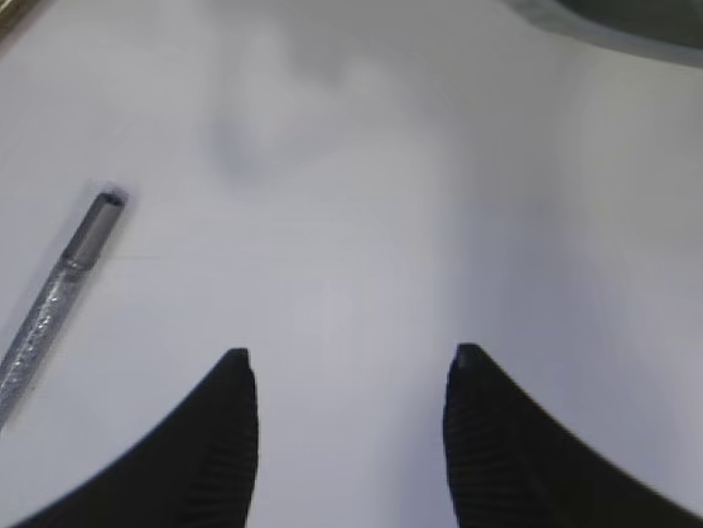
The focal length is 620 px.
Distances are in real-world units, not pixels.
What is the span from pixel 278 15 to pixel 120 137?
85 millimetres

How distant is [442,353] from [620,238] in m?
0.09

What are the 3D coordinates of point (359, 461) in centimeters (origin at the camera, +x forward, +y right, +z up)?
(30.2, 0.4, -9.4)

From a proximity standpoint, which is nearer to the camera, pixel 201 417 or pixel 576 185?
pixel 201 417

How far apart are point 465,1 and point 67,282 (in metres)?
0.20

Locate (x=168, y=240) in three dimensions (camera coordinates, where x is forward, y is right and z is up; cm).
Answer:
(27.6, -8.2, 1.0)

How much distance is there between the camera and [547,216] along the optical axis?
0.27 m

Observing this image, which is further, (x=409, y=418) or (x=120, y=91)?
(x=409, y=418)

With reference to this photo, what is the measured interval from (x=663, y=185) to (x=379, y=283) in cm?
12.7

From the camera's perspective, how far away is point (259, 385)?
0.29 m

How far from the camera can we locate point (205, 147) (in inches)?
10.43

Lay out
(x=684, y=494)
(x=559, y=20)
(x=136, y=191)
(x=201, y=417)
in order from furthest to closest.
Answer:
1. (x=684, y=494)
2. (x=136, y=191)
3. (x=559, y=20)
4. (x=201, y=417)

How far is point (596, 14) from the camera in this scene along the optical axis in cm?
24.2

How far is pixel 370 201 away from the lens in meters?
0.27

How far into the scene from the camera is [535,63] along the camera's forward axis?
25.0 centimetres

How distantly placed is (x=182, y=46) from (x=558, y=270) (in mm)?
187

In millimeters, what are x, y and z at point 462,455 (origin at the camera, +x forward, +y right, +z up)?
(108, 19, -33)

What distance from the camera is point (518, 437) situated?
86mm

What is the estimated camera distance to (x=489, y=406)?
9.5 cm

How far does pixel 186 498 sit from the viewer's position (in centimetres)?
7.1

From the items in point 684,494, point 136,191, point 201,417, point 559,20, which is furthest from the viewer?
point 684,494

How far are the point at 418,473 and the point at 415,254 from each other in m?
0.11

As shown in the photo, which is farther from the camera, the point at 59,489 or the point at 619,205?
the point at 59,489
